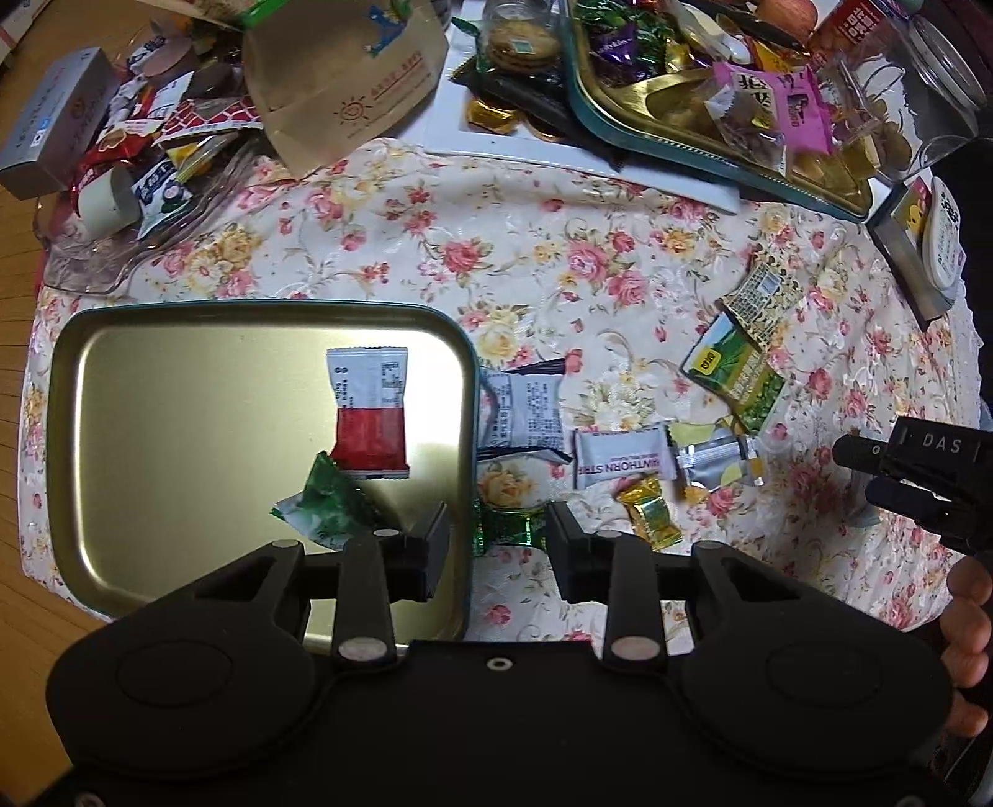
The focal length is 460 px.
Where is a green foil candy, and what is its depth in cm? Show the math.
Location: (506, 527)
Edges: (513, 546), (514, 508)
Span in the image = sqrt((514 - 513)**2 + (546 - 508)**2) = 38 px
Actual span ~ 2.2 cm
Distance = focal length * actual span / span in the image = 460 * 2.2 / 38 = 26.6 cm
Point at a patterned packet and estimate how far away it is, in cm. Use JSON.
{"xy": [763, 298], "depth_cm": 27.3}
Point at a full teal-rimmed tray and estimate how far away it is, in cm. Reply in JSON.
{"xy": [620, 142], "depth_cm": 24.4}
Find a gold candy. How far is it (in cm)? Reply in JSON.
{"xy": [648, 516], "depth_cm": 25.6}
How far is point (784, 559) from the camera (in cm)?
27.7
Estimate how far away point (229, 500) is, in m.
0.242
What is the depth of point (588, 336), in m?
0.276
